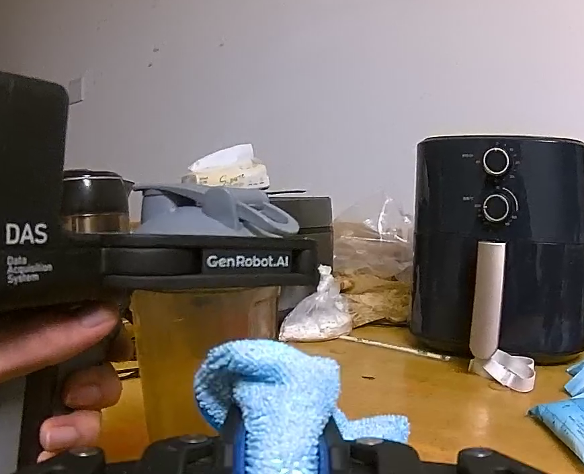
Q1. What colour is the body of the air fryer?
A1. The air fryer's body is very dark, black or navy.

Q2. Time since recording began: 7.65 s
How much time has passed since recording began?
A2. 7.65 seconds

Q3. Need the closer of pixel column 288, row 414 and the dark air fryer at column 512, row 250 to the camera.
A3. Comparing pixel column 288, row 414 and the dark air fryer at column 512, row 250, the smaller distance from the camera belongs to pixel column 288, row 414.

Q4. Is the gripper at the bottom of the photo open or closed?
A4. Closed, gripping something

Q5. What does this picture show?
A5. A gripper holds a cloth over a wooden table with an air fryer, a bottle and plastic bags, while a hand holds a black device on the left.

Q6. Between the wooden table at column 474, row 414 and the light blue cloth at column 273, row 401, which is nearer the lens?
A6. The light blue cloth at column 273, row 401 and the wooden table at column 474, row 414 differ in depth, and the closer of them is the light blue cloth.

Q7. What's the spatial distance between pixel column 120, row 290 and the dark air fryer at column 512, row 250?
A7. The real-world distance between pixel column 120, row 290 and the dark air fryer at column 512, row 250 is approximately 0.509 m.

